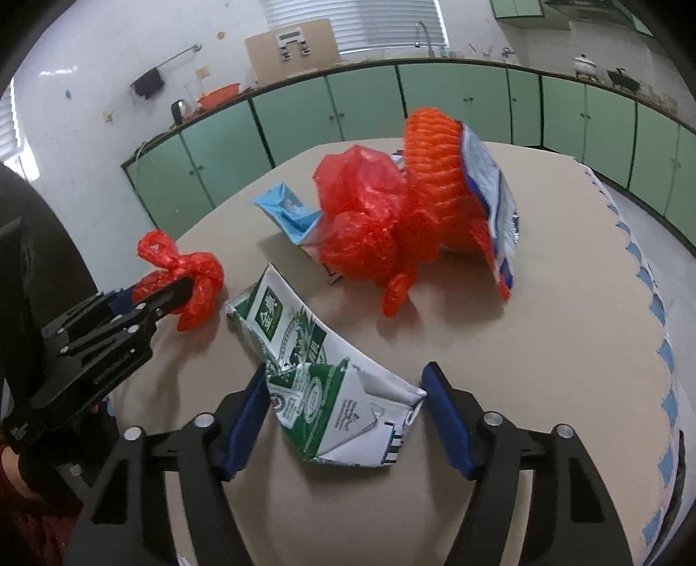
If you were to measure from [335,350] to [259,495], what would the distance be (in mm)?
83

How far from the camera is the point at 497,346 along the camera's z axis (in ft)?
0.41

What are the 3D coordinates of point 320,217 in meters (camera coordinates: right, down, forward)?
(-0.017, -0.049, 0.159)

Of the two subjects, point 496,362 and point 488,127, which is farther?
point 488,127

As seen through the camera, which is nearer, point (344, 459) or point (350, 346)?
point (344, 459)

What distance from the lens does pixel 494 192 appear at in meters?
0.14

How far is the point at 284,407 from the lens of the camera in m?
0.10

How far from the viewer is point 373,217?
0.14 m

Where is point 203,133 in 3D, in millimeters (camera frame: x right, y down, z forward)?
(-821, -922, 1144)

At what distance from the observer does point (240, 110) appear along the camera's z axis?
1.13m

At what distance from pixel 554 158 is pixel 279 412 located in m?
0.47

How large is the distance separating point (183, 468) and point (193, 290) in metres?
0.14

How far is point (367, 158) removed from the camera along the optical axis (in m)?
0.14

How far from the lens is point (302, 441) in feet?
0.30

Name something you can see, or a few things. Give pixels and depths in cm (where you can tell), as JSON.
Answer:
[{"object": "snack wrapper", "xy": [492, 191]}, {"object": "flattened green-and-white milk carton", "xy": [331, 388], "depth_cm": 9.6}]

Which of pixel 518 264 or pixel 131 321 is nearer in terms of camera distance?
pixel 131 321

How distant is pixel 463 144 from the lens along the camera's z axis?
12.7 cm

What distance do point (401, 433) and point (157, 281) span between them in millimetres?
183
